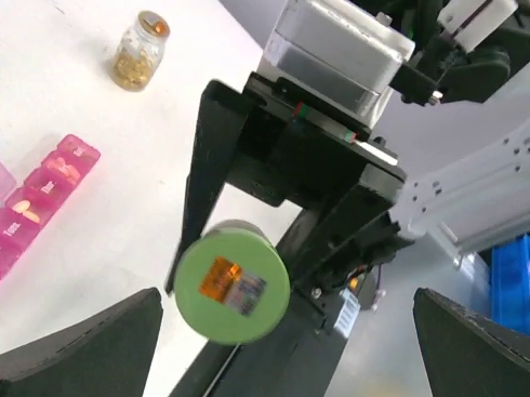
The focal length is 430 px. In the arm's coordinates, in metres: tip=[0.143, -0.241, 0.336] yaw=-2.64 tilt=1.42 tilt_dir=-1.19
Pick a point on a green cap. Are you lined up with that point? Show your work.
Green cap: at (233, 283)
Going straight down, the gripper lands at: (223, 328)
Gap right in the picture: about -0.002 m
Gap up in the picture: about 0.017 m
Picture right, in the arm's axes = (cos(yaw), sin(yaw)) = (cos(-2.64), sin(-2.64)) = (-0.877, -0.481)
Picture up, in the arm's axes = (-sin(yaw), cos(yaw)) = (0.481, -0.877)
Move = gap right * picture right + gap up * picture up = -0.002 * (-0.877, -0.481) + 0.017 * (0.481, -0.877) = (0.010, -0.014) m
Target = tip + move = (0.143, -0.241) + (0.010, -0.014) = (0.153, -0.255) m
Distance to move = sqrt(0.010^2 + (-0.014)^2) = 0.017 m
Lined up (within 0.02 m)? 0.017 < 0.02, so yes
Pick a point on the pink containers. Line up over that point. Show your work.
Pink containers: at (18, 223)
Going straight down, the gripper lands at: (223, 328)
Gap right in the picture: about -0.086 m
Gap up in the picture: about 0.150 m
Picture right, in the arm's axes = (cos(yaw), sin(yaw)) = (cos(-2.64), sin(-2.64)) = (-0.877, -0.481)
Picture up, in the arm's axes = (-sin(yaw), cos(yaw)) = (0.481, -0.877)
Move = gap right * picture right + gap up * picture up = -0.086 * (-0.877, -0.481) + 0.150 * (0.481, -0.877) = (0.148, -0.090) m
Target = tip + move = (0.143, -0.241) + (0.148, -0.090) = (0.291, -0.331) m
Distance to move = sqrt(0.148^2 + (-0.090)^2) = 0.173 m
Lined up to begin with (within 0.02 m)? 0.173 >= 0.02, so no
